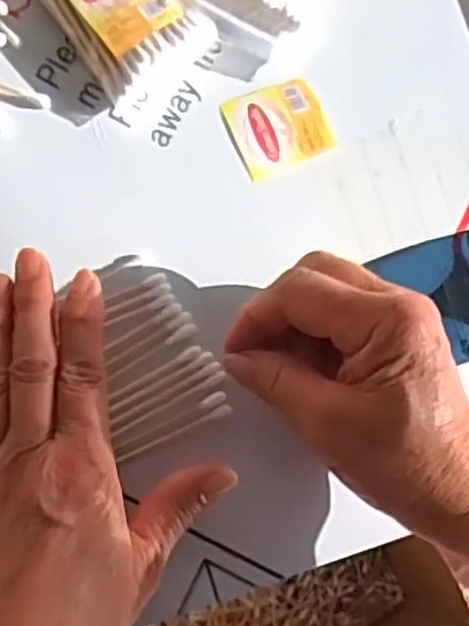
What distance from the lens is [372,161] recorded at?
0.369 m

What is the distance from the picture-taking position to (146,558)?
10.93 inches

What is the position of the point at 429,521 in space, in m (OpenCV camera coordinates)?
(0.071, 0.076, 0.269)

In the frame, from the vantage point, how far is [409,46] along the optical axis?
1.272 ft

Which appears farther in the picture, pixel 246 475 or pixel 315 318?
pixel 246 475

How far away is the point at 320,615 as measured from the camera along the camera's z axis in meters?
0.726

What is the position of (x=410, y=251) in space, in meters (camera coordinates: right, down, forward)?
(0.083, -0.028, 0.364)

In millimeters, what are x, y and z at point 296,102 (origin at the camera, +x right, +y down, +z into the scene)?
(28, -97, 367)

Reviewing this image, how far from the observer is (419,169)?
37.4 centimetres

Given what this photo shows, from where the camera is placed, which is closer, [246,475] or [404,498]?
[404,498]

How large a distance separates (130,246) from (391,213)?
12.4cm

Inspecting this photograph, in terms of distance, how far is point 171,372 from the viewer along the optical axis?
1.068 feet

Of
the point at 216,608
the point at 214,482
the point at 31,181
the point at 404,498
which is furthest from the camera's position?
the point at 216,608

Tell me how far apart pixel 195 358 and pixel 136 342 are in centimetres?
2.7

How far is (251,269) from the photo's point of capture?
1.128ft

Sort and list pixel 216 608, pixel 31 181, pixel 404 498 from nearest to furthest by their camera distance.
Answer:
1. pixel 404 498
2. pixel 31 181
3. pixel 216 608

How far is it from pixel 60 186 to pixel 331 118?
0.131m

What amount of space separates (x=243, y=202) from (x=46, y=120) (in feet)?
0.314

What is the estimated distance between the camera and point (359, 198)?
36.4cm

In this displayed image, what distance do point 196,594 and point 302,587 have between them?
0.457m

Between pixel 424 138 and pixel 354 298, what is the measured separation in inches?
5.45

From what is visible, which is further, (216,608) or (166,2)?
(216,608)

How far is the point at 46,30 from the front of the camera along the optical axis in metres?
0.355
